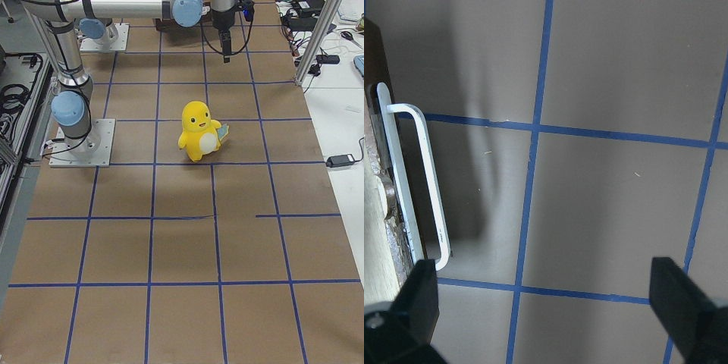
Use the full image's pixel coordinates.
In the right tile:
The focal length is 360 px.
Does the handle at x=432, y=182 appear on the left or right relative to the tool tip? left
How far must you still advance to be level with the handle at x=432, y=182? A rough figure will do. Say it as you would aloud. eighteen centimetres
